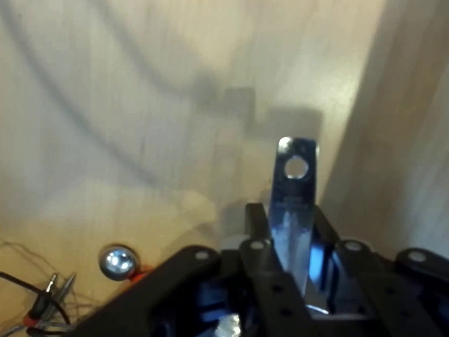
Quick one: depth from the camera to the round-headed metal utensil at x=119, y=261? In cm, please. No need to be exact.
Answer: approximately 22 cm
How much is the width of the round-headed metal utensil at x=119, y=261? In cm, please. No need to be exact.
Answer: approximately 2 cm
